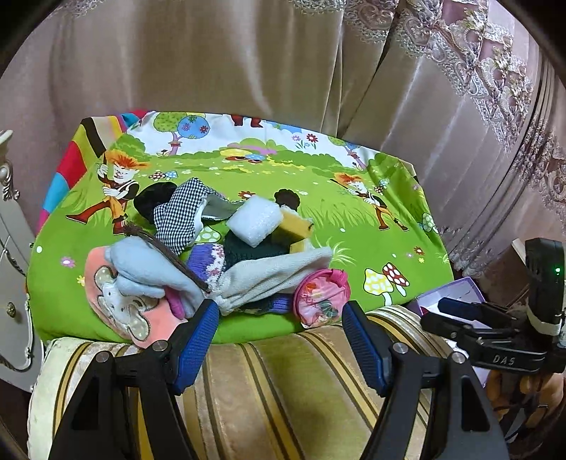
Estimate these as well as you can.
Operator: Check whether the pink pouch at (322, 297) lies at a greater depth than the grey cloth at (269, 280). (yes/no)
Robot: Yes.
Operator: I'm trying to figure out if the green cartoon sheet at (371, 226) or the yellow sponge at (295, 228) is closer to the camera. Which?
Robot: The yellow sponge.
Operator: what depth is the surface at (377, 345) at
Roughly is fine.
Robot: 7 cm.
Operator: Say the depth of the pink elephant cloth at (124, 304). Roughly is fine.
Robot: 14 cm.
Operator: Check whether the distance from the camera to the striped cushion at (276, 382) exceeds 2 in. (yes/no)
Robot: Yes.
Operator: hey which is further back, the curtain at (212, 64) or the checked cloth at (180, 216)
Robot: The curtain.
